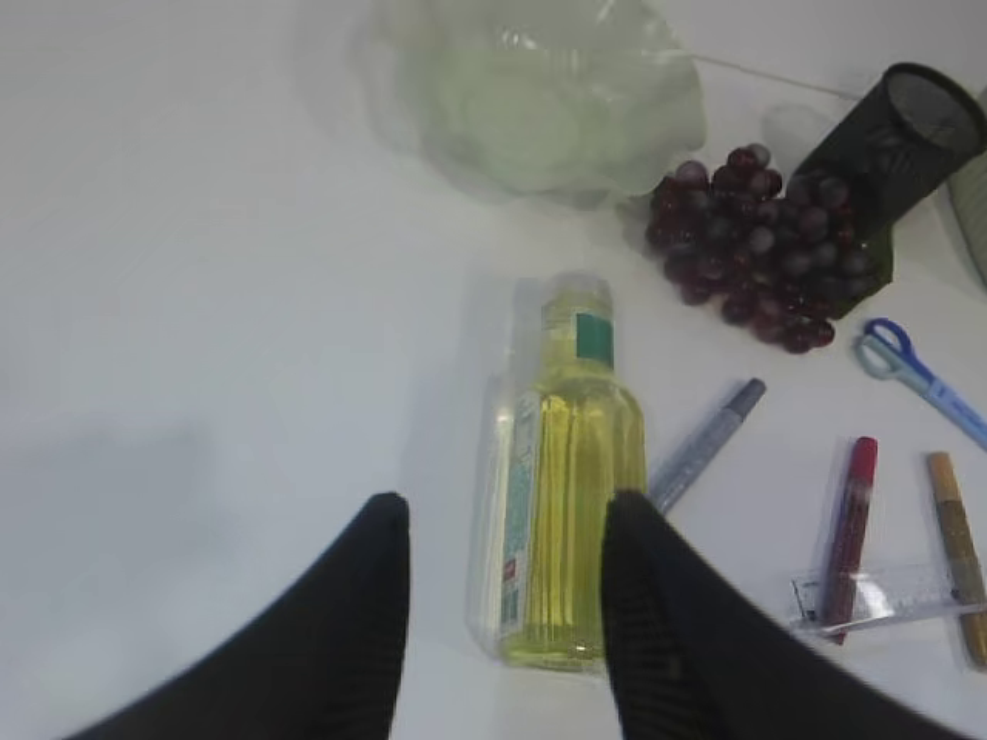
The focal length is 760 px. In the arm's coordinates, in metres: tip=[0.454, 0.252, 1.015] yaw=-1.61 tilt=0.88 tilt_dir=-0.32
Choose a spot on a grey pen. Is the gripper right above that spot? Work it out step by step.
Grey pen: at (690, 461)
Where the gripper would land: (320, 661)
Offset right in the image: about 0.194 m
Offset up in the image: about 0.110 m
Image right, in the arm's axes = (cos(yaw), sin(yaw)) = (cos(-1.61), sin(-1.61)) = (-0.039, -0.999)
Image up, in the arm's axes = (-sin(yaw), cos(yaw)) = (0.999, -0.039)
Move = offset right * image right + offset up * image up = 0.194 * (-0.039, -0.999) + 0.110 * (0.999, -0.039) = (0.102, -0.198) m
New position = tip + move = (0.454, 0.252) + (0.102, -0.198) = (0.556, 0.054) m
Distance to move = sqrt(0.102^2 + (-0.198)^2) = 0.223 m
Lined up (within 0.02 m)? 0.223 >= 0.02, so no
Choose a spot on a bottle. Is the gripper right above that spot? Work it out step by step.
Bottle: at (577, 454)
Where the gripper would land: (320, 661)
Offset right in the image: about 0.103 m
Offset up in the image: about 0.088 m
Image right, in the arm's axes = (cos(yaw), sin(yaw)) = (cos(-1.61), sin(-1.61)) = (-0.039, -0.999)
Image up, in the arm's axes = (-sin(yaw), cos(yaw)) = (0.999, -0.039)
Move = offset right * image right + offset up * image up = 0.103 * (-0.039, -0.999) + 0.088 * (0.999, -0.039) = (0.084, -0.106) m
New position = tip + move = (0.454, 0.252) + (0.084, -0.106) = (0.538, 0.146) m
Distance to move = sqrt(0.084^2 + (-0.106)^2) = 0.135 m
Lined up (within 0.02 m)? 0.135 >= 0.02, so no
